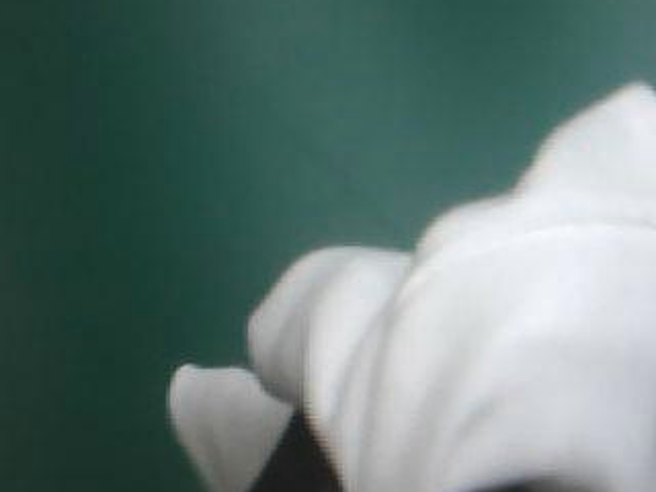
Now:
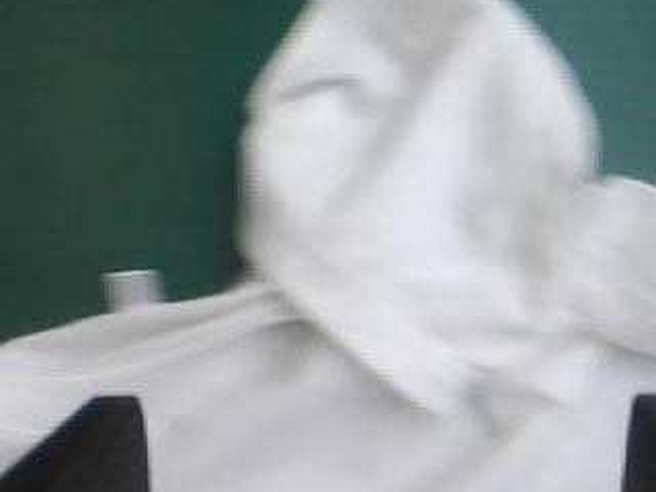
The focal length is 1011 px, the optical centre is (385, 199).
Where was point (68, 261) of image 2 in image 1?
out of view
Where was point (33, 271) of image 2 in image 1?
out of view
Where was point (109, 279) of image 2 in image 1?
out of view
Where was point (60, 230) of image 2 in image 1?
out of view
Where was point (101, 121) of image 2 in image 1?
out of view
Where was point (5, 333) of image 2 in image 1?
out of view
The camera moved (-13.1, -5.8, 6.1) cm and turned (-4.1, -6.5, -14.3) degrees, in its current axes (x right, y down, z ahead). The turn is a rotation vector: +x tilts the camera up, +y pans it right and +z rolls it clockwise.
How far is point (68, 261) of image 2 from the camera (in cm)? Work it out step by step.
Match in image 1: out of view, so can't triangulate
Estimated depth ≈ 40.2 cm
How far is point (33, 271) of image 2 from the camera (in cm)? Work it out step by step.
Match in image 1: out of view, so can't triangulate
Estimated depth ≈ 40.1 cm
